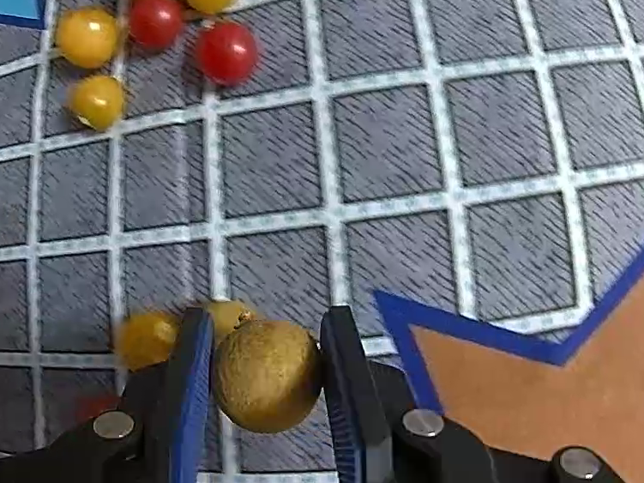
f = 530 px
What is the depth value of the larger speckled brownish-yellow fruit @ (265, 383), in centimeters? 10 cm.
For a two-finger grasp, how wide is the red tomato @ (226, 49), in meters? 0.02 m.
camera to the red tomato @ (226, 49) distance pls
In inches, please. 7 in.
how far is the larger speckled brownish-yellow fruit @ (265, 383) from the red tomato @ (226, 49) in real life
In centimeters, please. 11 cm.
